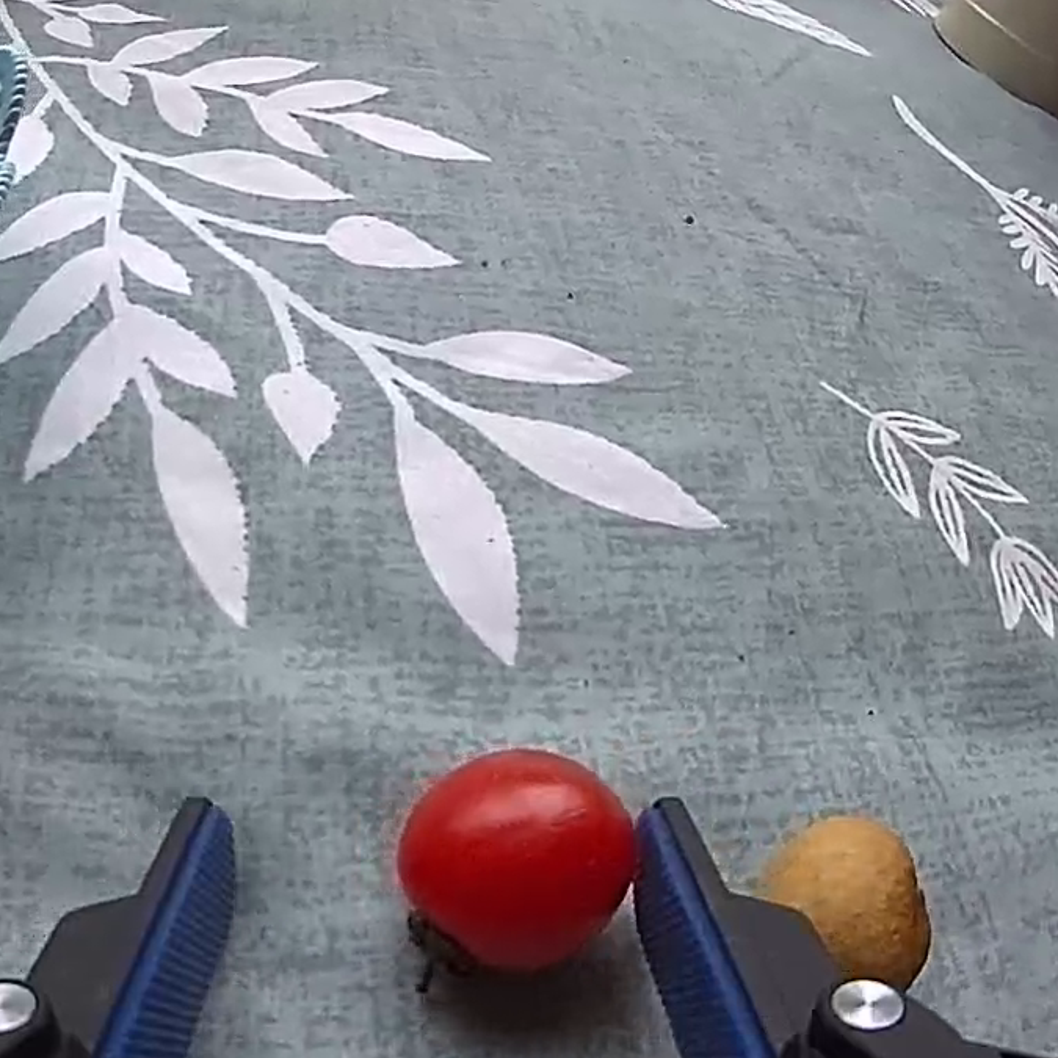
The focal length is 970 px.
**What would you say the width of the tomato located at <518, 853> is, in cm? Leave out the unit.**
2.8

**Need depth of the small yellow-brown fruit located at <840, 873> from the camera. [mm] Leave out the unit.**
113

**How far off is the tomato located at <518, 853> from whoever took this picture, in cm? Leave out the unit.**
10.6

